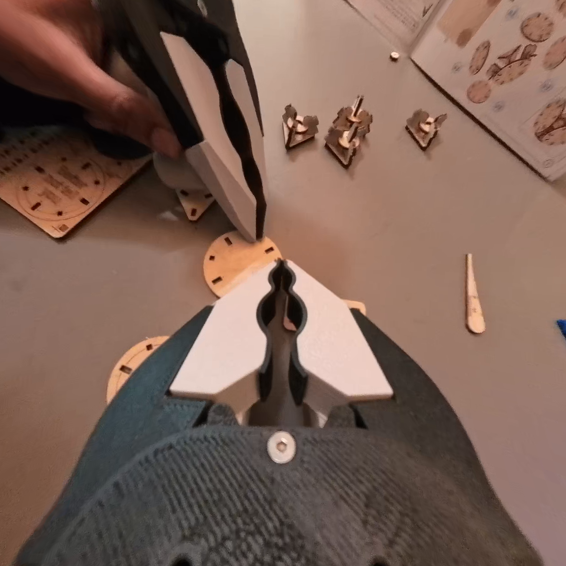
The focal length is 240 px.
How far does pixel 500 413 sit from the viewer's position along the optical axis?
0.498 ft

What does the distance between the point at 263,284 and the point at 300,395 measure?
50mm

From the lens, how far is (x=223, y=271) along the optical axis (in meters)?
0.157

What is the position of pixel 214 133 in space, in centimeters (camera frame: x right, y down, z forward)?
(-3.5, -7.6, 12.0)

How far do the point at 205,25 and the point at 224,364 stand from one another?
0.525 feet

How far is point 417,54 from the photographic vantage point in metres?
0.238

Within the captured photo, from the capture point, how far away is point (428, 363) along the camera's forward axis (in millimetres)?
156

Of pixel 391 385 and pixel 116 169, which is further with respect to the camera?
pixel 116 169

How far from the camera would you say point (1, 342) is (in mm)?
132

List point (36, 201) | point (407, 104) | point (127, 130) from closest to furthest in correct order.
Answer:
point (127, 130) → point (36, 201) → point (407, 104)

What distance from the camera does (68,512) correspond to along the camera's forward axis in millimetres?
44

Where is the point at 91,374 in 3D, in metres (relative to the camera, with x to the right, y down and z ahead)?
(-0.107, 0.051, 0.133)

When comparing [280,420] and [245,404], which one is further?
[280,420]

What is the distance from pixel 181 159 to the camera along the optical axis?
0.140m

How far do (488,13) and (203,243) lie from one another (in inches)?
11.74

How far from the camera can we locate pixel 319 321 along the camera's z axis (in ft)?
0.288

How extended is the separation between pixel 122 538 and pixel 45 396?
5.36 inches

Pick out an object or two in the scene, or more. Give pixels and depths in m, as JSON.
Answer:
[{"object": "printed sheet", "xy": [502, 76], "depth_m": 0.204}]
